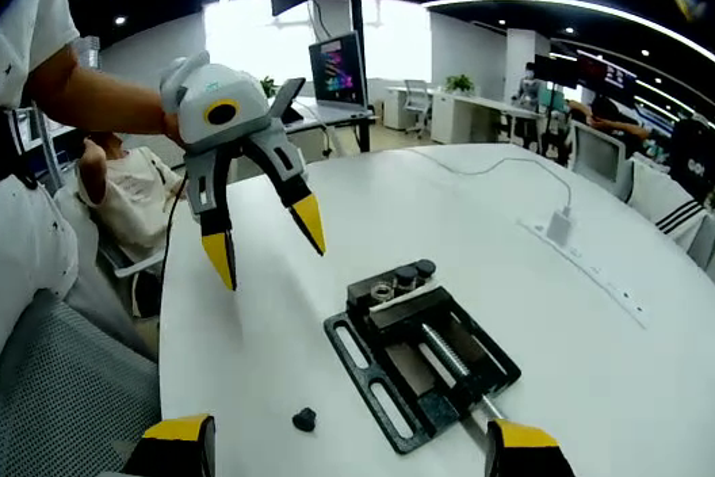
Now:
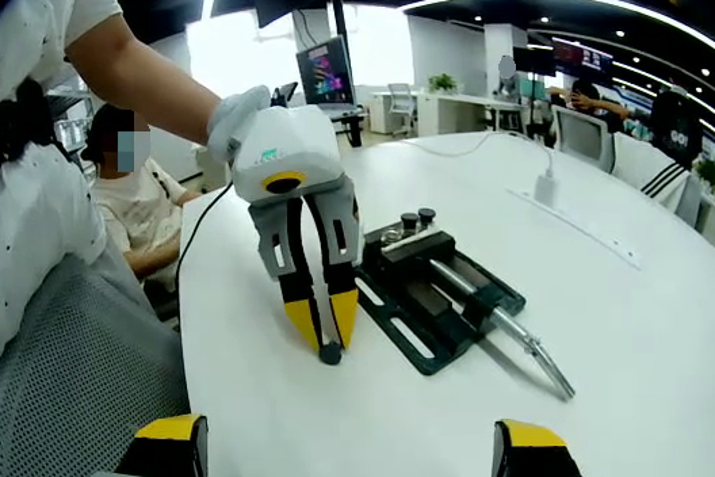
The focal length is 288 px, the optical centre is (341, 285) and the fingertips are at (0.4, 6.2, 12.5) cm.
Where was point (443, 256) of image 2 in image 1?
[437, 318]
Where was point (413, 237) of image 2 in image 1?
[407, 295]
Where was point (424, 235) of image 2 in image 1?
[420, 292]
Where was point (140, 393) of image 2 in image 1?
[118, 430]
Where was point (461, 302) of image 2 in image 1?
[449, 377]
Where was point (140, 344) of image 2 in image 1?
[117, 379]
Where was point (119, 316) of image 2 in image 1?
[96, 352]
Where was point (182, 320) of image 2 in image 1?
[161, 347]
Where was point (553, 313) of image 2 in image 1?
[548, 386]
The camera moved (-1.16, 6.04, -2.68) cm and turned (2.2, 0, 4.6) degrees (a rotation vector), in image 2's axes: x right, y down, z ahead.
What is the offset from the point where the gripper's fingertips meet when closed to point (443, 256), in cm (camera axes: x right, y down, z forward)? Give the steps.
Match in image 1: (437, 318)
Lens distortion: small
Without the rotation = (437, 318) rotated by (-2.2, 0, -4.6) degrees = (440, 321)
Shift in y = 321 - 256 = 65 px
Pixels from centre = 321 - 285 = 36 px
Depth = (focal length * move down - pixels from centre * move ahead) / shift = (288 * 6.04 - 36 * (-2.68)) / 65 = (1739.52 - (-96.48)) / 65 = 1836 / 65 = 28.2 cm
Right of the camera ≈ 10.5 cm
Down from the camera ≈ -2.9 cm
Offset = (right, down, depth) - fingertips = (10.5, -2.9, 28.2) - (0.4, 6.2, 12.5) = (10.1, -9.1, 15.7) cm
Between the fingers? no
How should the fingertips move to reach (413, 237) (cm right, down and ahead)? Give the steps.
Match in image 1: (407, 295)
Lens distortion: small
Without the rotation = (407, 295) rotated by (-2.2, 0, -4.6) degrees = (408, 301)
Shift in y = 301 - 237 = 64 px
Pixels from centre = 301 - 285 = 16 px
Depth = (focal length * move down - pixels from centre * move ahead) / shift = (288 * 6.04 - 16 * (-2.68)) / 64 = (1739.52 - (-42.88)) / 64 = 1782.4 / 64 = 27.9 cm
Right of the camera ≈ 7.2 cm
Down from the camera ≈ -4.7 cm
Offset = (right, down, depth) - fingertips = (7.2, -4.7, 27.9) - (0.4, 6.2, 12.5) = (6.8, -10.9, 15.4) cm
Between the fingers? no
